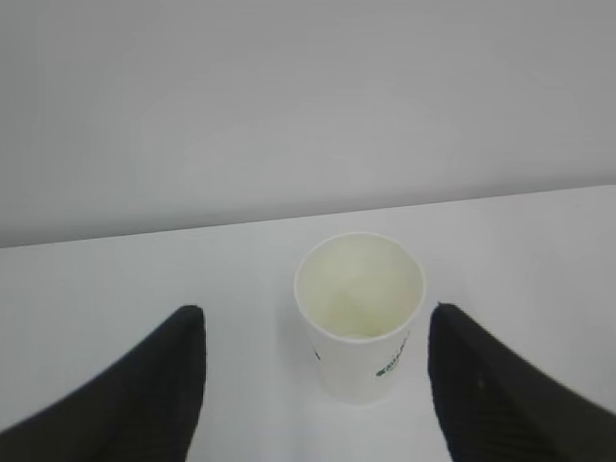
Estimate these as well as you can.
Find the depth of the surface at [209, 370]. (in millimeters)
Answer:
388 millimeters.
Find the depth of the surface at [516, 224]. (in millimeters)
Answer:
489 millimeters.
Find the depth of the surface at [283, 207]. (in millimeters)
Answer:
538 millimeters.
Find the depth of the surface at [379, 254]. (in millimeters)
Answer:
337 millimeters.
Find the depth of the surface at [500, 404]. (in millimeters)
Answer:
80 millimeters.
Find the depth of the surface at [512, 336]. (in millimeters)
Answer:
397 millimeters.
